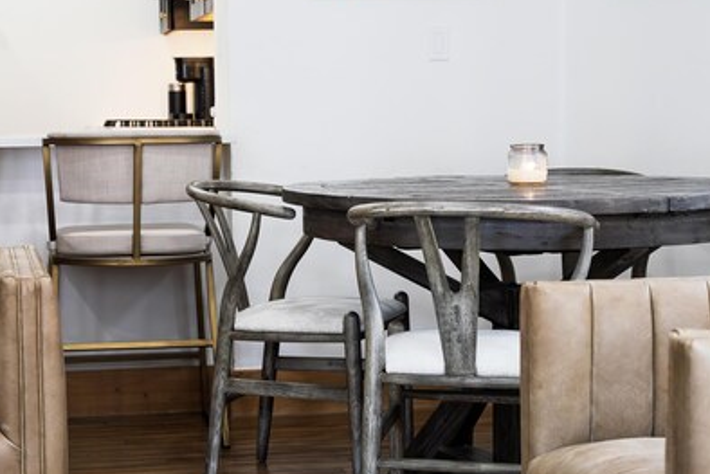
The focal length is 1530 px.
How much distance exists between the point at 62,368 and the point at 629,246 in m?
1.30

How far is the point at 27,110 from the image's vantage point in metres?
6.95

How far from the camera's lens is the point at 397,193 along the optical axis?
3711 mm

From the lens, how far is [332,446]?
15.1 feet

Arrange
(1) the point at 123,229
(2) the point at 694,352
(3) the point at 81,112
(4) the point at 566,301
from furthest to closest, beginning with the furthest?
(3) the point at 81,112 → (1) the point at 123,229 → (4) the point at 566,301 → (2) the point at 694,352

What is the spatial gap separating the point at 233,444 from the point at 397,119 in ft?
3.88

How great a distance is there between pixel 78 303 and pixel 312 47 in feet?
3.75

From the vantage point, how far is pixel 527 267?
16.6ft

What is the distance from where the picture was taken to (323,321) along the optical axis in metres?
3.89

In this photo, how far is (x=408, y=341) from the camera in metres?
3.42

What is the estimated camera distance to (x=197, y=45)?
693cm

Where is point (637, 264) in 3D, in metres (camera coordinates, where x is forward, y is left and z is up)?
(4.14, -0.76, -0.07)

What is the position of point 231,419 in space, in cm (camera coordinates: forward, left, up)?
(490, 39, -58)

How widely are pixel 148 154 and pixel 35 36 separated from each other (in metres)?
2.60

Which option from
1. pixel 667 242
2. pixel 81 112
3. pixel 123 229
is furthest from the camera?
pixel 81 112

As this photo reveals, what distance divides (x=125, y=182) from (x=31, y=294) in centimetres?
172

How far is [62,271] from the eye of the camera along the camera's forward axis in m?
5.03

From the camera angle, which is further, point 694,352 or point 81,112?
point 81,112

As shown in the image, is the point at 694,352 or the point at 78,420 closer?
the point at 694,352

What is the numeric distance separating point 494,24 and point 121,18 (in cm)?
252

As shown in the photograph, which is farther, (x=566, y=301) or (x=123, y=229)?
(x=123, y=229)

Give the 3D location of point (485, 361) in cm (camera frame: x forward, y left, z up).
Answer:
(335, -28, -27)

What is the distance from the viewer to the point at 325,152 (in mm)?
4943
